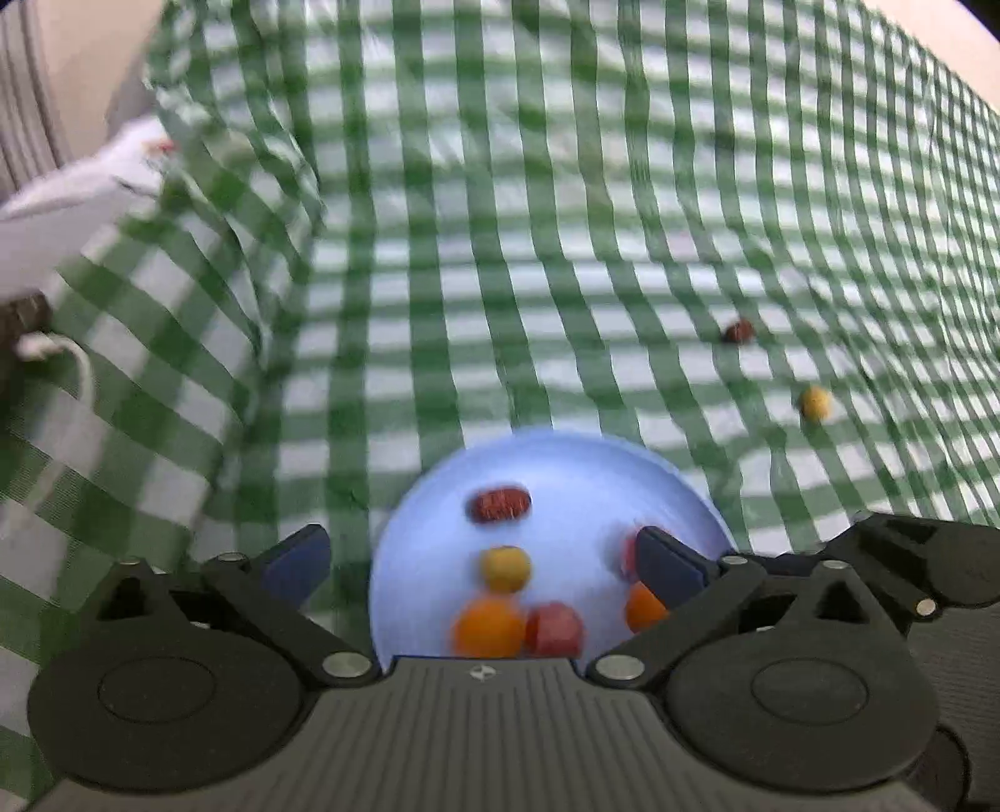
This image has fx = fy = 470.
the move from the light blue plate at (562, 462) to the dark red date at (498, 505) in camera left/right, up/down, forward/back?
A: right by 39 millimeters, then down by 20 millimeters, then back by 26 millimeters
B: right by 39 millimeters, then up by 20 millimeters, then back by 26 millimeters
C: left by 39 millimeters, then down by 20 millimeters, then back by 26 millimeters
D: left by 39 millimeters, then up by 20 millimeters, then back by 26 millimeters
C
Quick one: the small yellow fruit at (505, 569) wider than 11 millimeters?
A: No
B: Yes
B
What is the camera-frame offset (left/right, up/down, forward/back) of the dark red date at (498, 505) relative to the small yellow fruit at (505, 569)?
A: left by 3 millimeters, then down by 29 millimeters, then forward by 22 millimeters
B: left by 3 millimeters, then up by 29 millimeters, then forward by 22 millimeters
B
